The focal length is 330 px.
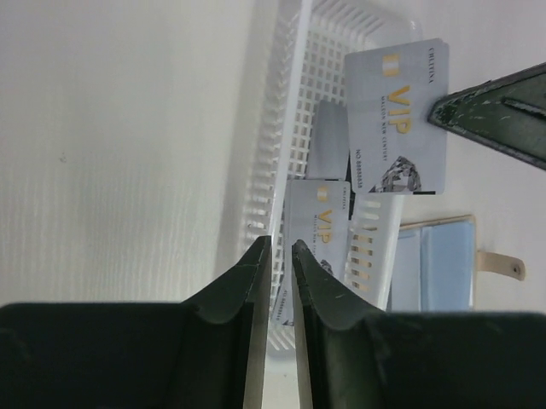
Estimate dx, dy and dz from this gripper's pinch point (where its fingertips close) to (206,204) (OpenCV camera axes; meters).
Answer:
(-0.051, -0.019, 0.086)

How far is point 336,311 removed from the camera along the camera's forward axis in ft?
0.242

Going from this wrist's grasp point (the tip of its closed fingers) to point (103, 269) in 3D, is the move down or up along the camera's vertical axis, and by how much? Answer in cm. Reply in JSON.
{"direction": "down", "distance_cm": 2.2}

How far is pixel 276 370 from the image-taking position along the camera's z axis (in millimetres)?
266

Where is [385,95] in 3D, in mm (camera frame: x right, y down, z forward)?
(64, -65, 196)

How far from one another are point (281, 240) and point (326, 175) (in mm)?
63

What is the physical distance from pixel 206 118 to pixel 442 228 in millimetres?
247

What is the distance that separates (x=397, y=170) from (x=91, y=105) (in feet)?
0.629

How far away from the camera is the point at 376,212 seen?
271mm

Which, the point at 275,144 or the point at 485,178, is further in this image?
the point at 485,178

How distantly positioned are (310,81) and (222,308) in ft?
0.738

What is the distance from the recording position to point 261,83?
0.807 ft

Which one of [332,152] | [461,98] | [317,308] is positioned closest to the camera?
[317,308]

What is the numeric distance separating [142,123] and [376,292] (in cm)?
21.1

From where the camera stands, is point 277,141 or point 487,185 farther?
point 487,185

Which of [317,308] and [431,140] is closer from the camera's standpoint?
[317,308]

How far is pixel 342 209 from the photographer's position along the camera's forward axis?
0.904 feet

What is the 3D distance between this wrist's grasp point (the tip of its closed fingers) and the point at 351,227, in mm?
150

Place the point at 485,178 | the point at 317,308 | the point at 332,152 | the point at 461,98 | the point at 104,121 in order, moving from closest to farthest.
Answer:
the point at 317,308 → the point at 461,98 → the point at 104,121 → the point at 332,152 → the point at 485,178

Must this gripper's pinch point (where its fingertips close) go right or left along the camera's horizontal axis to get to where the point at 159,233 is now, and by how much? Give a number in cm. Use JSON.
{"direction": "left", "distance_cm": 8.0}

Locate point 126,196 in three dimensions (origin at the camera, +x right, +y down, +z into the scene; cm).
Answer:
(-9.7, -0.6, 21.3)

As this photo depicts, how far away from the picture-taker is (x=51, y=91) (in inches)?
7.61

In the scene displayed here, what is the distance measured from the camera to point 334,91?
269 millimetres

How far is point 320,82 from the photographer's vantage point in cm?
26.4

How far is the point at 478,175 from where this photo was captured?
352 millimetres

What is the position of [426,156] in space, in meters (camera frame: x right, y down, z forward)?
(0.088, -0.029, 0.196)

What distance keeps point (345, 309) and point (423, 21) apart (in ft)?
1.073
